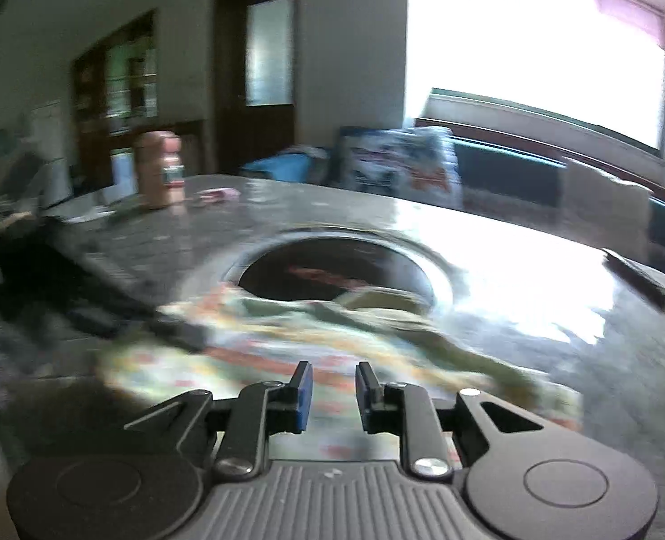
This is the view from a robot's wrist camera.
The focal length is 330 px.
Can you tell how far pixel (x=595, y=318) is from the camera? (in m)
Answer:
0.31
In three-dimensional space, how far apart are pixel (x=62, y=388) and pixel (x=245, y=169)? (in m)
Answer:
1.50
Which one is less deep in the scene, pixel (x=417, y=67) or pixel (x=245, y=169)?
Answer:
pixel (x=245, y=169)
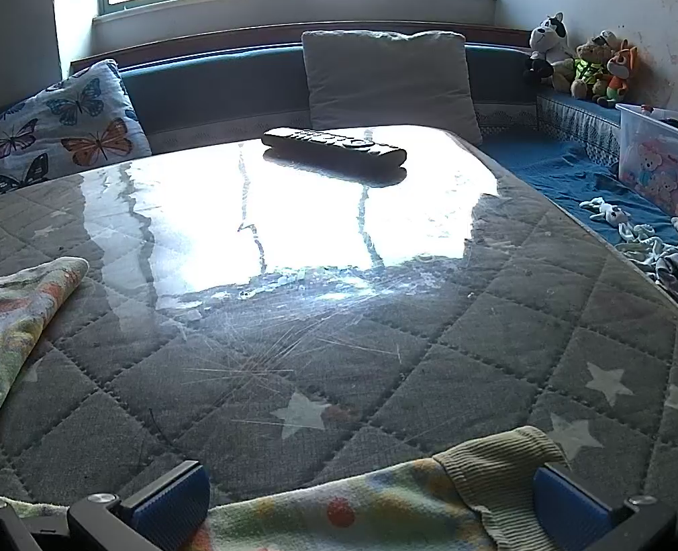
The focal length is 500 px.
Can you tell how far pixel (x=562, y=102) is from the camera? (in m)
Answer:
1.65
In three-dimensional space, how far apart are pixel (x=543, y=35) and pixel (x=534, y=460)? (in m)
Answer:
2.13
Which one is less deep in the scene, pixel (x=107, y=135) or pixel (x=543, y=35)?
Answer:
pixel (x=107, y=135)
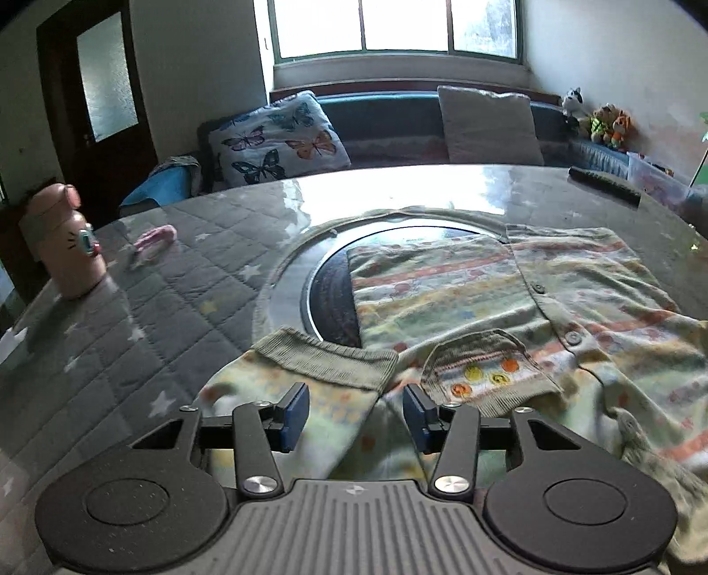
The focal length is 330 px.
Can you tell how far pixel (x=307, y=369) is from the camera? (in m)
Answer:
0.20
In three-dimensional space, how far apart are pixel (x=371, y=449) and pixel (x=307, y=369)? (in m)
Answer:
0.07
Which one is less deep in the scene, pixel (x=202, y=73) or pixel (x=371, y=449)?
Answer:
pixel (x=371, y=449)
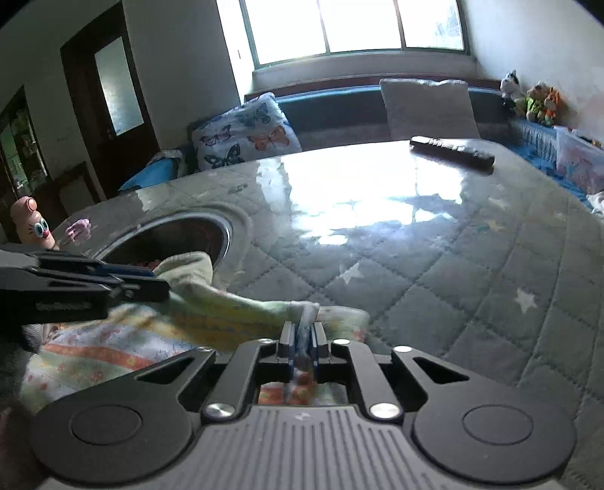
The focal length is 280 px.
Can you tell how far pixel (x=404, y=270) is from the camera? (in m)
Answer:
0.21
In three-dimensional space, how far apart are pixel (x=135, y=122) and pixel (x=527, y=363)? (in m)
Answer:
2.96
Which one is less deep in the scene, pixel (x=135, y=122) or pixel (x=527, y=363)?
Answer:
pixel (x=527, y=363)
